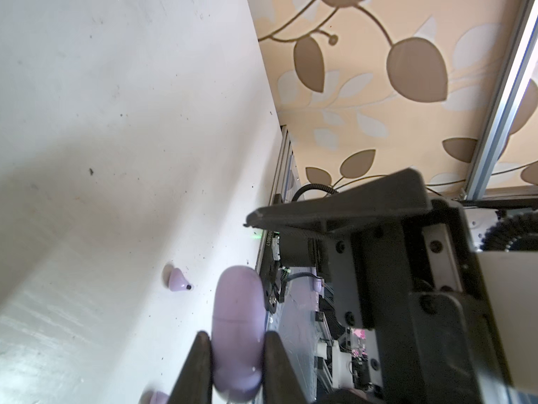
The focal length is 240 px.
Can you estimate how wide the lavender charging case actually is? Tell me briefly. Roughly 2 cm.
